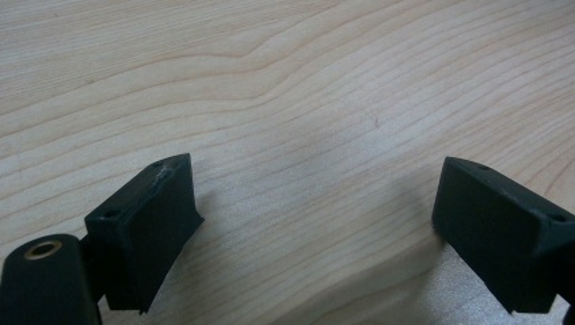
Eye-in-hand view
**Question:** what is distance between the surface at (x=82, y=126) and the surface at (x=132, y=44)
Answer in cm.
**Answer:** 4.7 cm

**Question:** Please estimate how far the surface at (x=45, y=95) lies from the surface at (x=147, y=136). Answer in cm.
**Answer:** 5.1 cm

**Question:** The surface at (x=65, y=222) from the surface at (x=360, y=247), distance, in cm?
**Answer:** 10.0 cm

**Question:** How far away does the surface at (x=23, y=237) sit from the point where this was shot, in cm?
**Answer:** 9.7 cm

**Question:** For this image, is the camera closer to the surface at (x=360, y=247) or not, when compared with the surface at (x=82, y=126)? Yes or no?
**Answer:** yes

